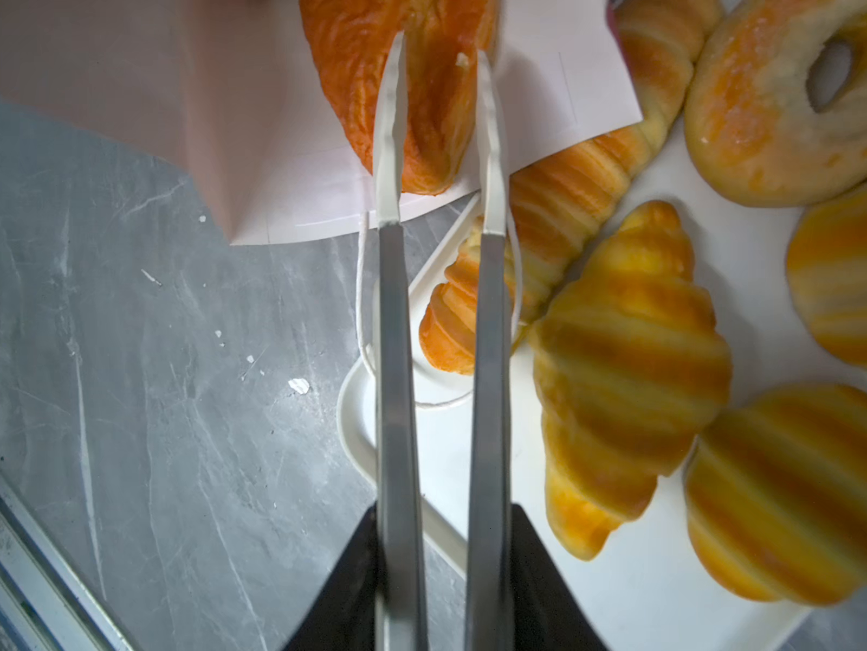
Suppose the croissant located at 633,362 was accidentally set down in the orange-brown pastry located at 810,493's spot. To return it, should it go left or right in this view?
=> left
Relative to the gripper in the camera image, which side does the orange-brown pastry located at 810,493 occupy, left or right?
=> right
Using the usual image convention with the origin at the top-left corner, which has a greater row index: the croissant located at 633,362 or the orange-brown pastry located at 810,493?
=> the orange-brown pastry
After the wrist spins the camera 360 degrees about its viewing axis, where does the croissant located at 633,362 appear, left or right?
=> right
